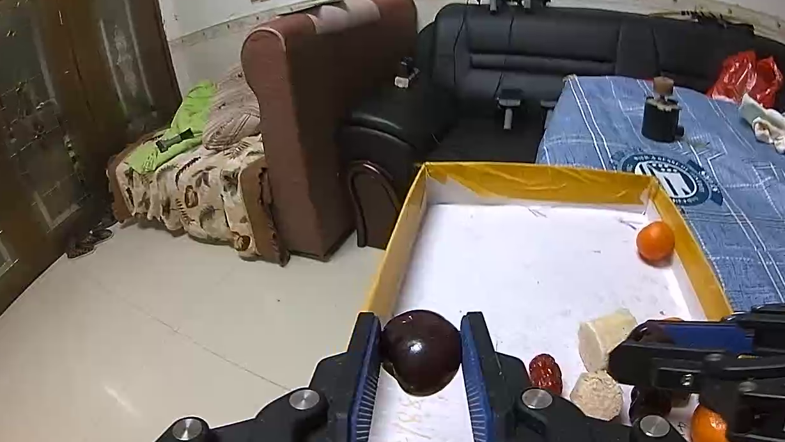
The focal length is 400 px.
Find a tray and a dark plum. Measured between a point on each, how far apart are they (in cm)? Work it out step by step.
Tray: pixel (540, 181), depth ≈ 36.0 cm
Dark plum: pixel (420, 351), depth ≈ 11.5 cm
Offset across the image ≈ 13.8 cm
Depth offset = 36.0 - 11.5 = 24.5 cm
Total distance = sqrt(offset across the image^2 + depth offset^2) = sqrt(13.8^2 + 24.5^2) = 28.1 cm
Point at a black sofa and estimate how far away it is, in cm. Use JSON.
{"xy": [599, 58], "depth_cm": 137.5}
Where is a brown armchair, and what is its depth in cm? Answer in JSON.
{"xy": [324, 110], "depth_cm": 130.3}
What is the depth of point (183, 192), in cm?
159.2
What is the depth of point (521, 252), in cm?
31.9
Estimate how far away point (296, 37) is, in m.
1.078
